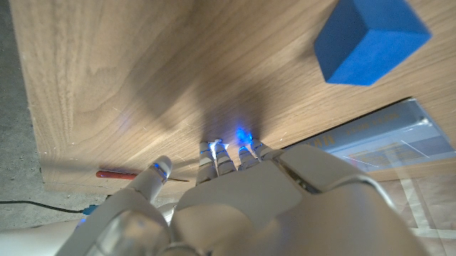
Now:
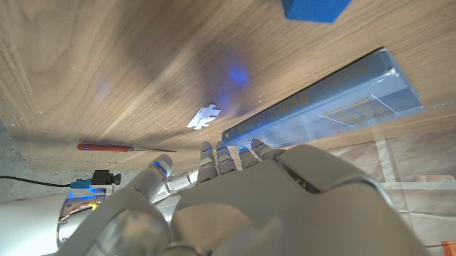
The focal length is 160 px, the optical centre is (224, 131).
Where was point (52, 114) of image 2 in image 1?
[83, 145]
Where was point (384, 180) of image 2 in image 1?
[416, 225]
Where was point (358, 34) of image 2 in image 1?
[386, 86]
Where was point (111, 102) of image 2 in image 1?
[139, 137]
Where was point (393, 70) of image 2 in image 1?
[426, 120]
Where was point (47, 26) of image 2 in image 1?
[104, 79]
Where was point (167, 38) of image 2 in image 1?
[205, 87]
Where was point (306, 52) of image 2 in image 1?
[332, 100]
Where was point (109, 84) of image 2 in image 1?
[142, 123]
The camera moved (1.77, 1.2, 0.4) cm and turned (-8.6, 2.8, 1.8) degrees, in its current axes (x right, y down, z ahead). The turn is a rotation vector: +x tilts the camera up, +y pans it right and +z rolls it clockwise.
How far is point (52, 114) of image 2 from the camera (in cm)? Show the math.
Same point in image 1: (83, 145)
Lens distortion: small
Corrected for the turn = (83, 145) rotated by (8.6, -2.8, -1.8) degrees = (69, 126)
Parallax in x = 69 - 52 = 17 px
Pixels from centre = 69 - 224 = -155 px
Depth = (focal length * move right - pixels from centre * move ahead) / parallax = (160 * 1.77 - (-155) * 0.4) / 17 = (283.2 - (-62)) / 17 = 345.2 / 17 = 20.3 cm
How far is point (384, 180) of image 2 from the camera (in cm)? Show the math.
Same point in image 1: (416, 225)
Lens distortion: small, but non-square pixels can throw off triangulation
Estimated depth ~ 45.7 cm
